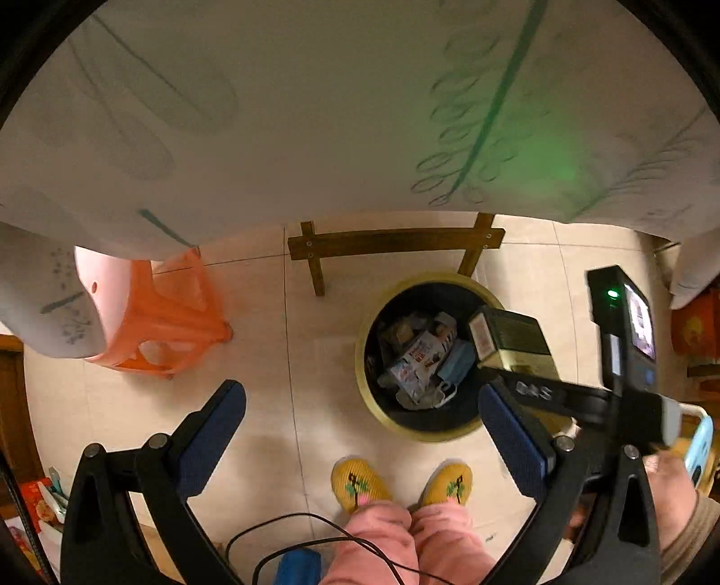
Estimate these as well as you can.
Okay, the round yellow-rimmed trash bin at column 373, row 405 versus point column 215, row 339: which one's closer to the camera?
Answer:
The round yellow-rimmed trash bin at column 373, row 405.
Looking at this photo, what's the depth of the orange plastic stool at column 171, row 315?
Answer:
40.5 centimetres.
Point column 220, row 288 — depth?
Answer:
62.0 centimetres.
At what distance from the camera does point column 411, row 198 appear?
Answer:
11.4 centimetres.
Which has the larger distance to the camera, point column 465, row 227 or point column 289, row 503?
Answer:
Point column 465, row 227.
